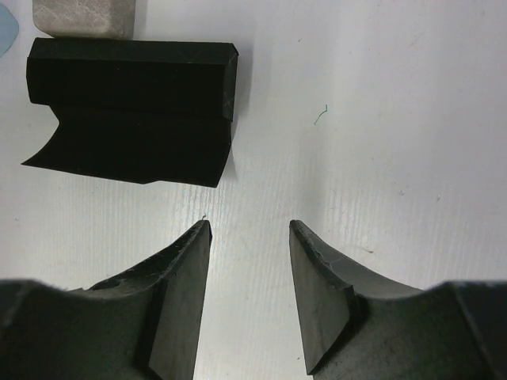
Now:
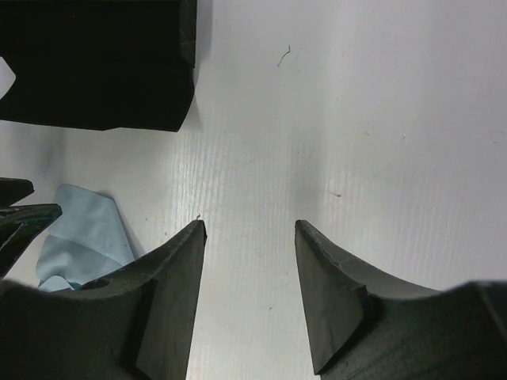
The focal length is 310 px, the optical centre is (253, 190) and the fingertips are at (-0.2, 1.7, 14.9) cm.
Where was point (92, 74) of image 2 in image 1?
[133, 125]
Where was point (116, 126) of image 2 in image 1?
[155, 179]
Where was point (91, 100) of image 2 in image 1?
[131, 151]
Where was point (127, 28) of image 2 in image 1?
[170, 85]
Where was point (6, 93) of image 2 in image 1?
[50, 139]
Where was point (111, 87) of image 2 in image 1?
[150, 138]
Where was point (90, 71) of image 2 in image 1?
[131, 122]
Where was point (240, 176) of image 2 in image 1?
[273, 228]
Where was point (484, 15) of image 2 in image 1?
out of view
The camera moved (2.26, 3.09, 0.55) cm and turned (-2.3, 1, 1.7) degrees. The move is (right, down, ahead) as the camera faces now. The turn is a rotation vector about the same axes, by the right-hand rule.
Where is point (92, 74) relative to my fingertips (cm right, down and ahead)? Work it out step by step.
In image 1: (133, 125)
Lens distortion: small
Without the rotation = (133, 125) rotated by (2.3, -1, -1.7) degrees = (124, 115)
Shift in y = 115 - 74 = 41 px
Pixels from centre = 115 - 190 = -75 px
Depth = (focal length × move down - pixels from centre × move ahead) / shift = (310 × 3.09 - (-75) × 0.55) / 41 = (957.9 - (-41.25)) / 41 = 999.15 / 41 = 24.4 cm
Right of the camera ≈ -12.8 cm
Down from the camera ≈ -9.3 cm
Offset = (right, down, depth) - fingertips = (-12.8, -9.3, 24.4) - (-0.2, 1.7, 14.9) = (-12.6, -11.0, 9.5) cm
Is that point where the fingertips would close? no
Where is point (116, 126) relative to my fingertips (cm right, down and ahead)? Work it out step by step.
In image 1: (155, 179)
Lens distortion: small
Without the rotation = (155, 179) rotated by (2.3, -1, -1.7) degrees = (148, 169)
Shift in y = 169 - 126 = 43 px
Pixels from centre = 169 - 190 = -21 px
Depth = (focal length × move down - pixels from centre × move ahead) / shift = (310 × 3.09 - (-21) × 0.55) / 43 = (957.9 - (-11.55)) / 43 = 969.45 / 43 = 22.5 cm
Right of the camera ≈ -10.1 cm
Down from the camera ≈ -4.8 cm
Offset = (right, down, depth) - fingertips = (-10.1, -4.8, 22.5) - (-0.2, 1.7, 14.9) = (-9.9, -6.5, 7.6) cm
Is that point where the fingertips would close? no
